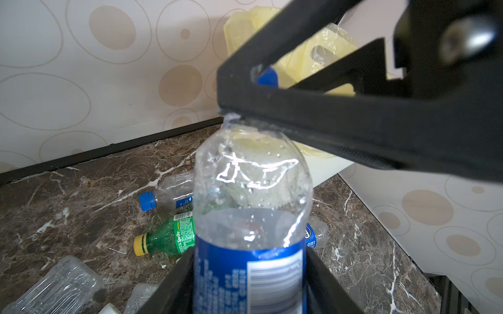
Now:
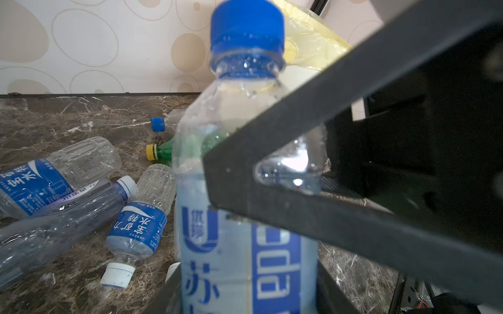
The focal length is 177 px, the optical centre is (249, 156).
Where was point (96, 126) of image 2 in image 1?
[73, 214]
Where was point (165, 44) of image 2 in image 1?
[150, 85]
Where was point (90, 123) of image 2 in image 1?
[66, 211]
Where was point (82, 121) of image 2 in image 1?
[55, 210]
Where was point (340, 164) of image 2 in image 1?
moved
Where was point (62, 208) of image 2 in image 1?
out of view
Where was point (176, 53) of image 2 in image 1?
[165, 90]
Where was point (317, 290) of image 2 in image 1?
on the gripper
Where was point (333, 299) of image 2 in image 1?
on the gripper
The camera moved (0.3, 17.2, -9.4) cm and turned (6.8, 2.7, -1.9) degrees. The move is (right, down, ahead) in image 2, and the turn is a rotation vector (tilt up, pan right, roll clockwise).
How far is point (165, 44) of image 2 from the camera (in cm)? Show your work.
Same point in image 1: (150, 85)
Lens distortion: small, but non-square pixels can throw off triangulation
Depth ≈ 46.0 cm
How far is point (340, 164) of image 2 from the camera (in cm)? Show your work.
Same point in image 1: it moved, so can't triangulate
Depth ≈ 11.1 cm
